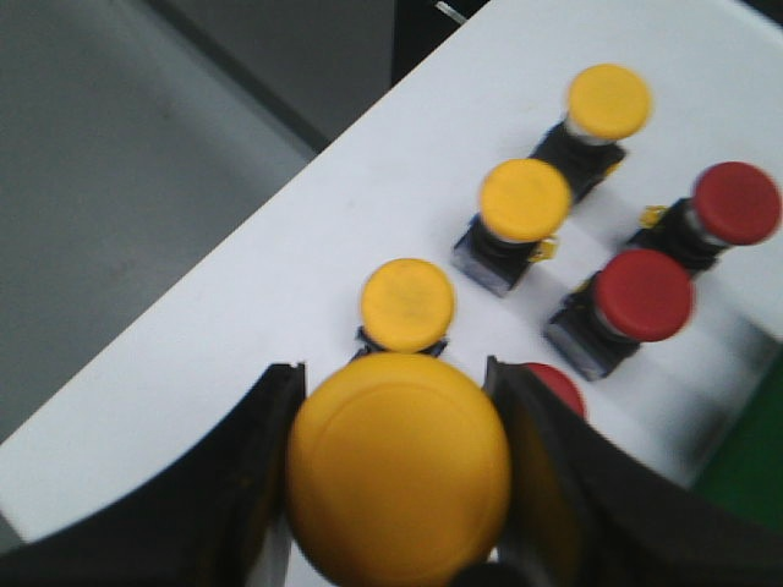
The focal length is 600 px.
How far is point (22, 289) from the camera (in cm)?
109.2
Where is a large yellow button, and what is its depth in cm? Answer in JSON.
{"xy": [400, 465], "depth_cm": 9.7}
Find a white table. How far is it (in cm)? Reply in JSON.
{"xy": [246, 368], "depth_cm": 29.6}
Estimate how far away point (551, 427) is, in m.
0.093
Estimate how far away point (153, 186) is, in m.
1.177
